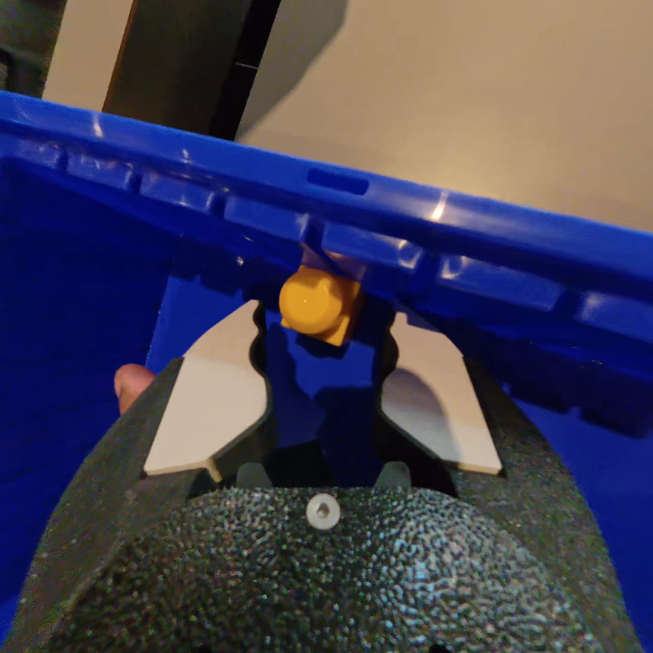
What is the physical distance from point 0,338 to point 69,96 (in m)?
0.213

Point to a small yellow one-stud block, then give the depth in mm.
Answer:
(314,305), 109 mm

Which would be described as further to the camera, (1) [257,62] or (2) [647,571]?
(1) [257,62]

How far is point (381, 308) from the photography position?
161 millimetres

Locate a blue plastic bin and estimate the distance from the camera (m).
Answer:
(353, 212), 0.067 m

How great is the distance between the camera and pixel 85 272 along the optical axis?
0.473 ft

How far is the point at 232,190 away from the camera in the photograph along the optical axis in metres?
0.079

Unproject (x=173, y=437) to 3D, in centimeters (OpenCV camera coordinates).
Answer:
(-3.7, 2.7, 6.7)

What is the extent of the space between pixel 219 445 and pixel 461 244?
74mm

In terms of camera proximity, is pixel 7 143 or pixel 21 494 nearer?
pixel 7 143

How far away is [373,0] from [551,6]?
94 mm

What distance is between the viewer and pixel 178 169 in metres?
0.079

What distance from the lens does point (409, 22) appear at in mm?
156

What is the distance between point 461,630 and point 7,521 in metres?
0.229

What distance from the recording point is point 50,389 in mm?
146

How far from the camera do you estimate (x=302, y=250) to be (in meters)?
0.092

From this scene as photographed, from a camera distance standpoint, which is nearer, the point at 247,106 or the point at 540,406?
the point at 540,406

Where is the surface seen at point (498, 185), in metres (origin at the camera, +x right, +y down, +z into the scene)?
(0.093, -0.076, 0.148)

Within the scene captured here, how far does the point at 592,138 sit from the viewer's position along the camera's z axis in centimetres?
13.8
